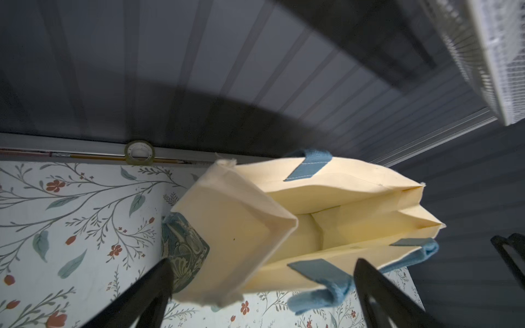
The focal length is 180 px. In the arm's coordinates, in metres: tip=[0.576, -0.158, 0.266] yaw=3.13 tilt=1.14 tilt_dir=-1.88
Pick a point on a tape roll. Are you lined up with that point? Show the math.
Tape roll: pixel (139, 151)
Going straight down, the gripper lands at: (172, 284)
Offset right in the image ≈ -0.099 m
Offset up in the image ≈ 0.181 m
Image right, in the arm's axes = (cos(yaw), sin(yaw)) = (cos(3.13), sin(3.13)) = (-1.000, 0.012)
Image up, in the arm's axes = (-sin(yaw), cos(yaw)) = (-0.012, -1.000)
Move = offset right · image right + offset up · image up = -0.099 · (-1.000, 0.012) + 0.181 · (-0.012, -1.000) = (0.097, -0.182) m
Goal = tip + move = (0.576, -0.158) + (0.097, -0.182) = (0.673, -0.340) m
Length of the move = √(0.097² + (-0.182)²) = 0.206 m
Lined up (within 0.02 m)? 0.206 ≥ 0.02, so no
